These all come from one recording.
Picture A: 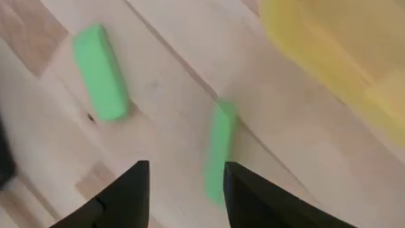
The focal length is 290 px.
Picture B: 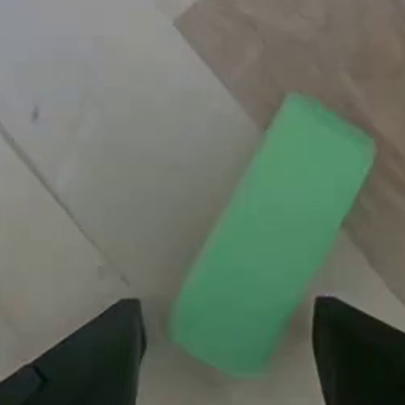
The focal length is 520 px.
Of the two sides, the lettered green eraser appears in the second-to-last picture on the left.
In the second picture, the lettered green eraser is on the right.
